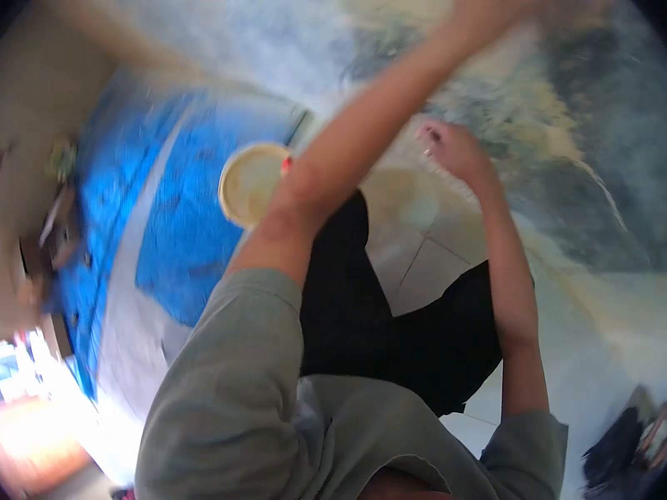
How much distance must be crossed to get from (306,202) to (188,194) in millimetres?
663

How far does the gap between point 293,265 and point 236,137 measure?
667 millimetres

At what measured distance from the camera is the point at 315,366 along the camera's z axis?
0.393 meters

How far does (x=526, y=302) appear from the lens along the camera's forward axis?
0.859ft

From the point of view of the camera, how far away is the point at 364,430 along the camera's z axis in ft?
0.616

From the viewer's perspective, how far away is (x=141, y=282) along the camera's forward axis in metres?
0.702

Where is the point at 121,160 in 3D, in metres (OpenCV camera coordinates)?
(-0.867, -0.375, 0.736)

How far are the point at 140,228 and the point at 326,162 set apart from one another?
83.9cm

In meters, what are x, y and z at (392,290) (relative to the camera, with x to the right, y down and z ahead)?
(0.150, 0.103, 0.639)

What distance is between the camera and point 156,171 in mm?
714

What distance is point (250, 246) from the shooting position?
0.204 metres

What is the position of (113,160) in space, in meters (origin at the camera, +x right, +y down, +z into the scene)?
(-0.937, -0.390, 0.742)

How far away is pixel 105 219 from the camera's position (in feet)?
2.429

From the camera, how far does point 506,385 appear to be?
25.0 centimetres

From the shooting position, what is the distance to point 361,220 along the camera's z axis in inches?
16.23
